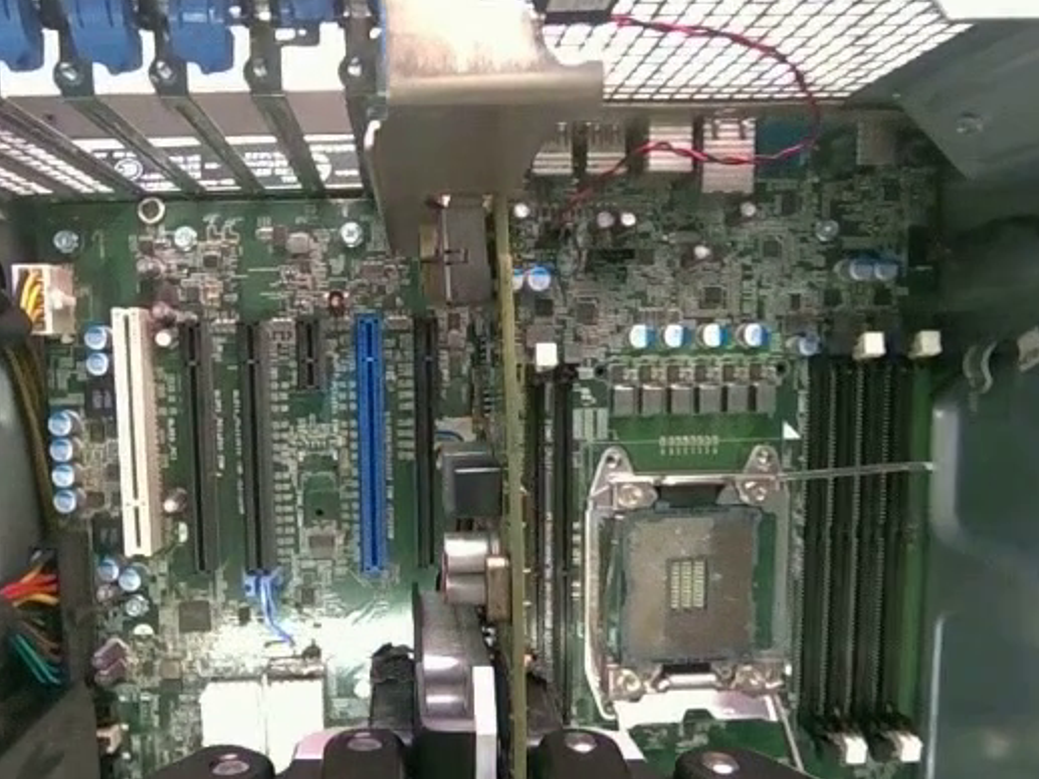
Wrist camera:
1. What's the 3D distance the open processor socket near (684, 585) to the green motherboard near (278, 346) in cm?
around 17.3 centimetres
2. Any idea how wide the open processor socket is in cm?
around 7.6 centimetres
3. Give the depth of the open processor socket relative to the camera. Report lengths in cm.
around 29.3 centimetres
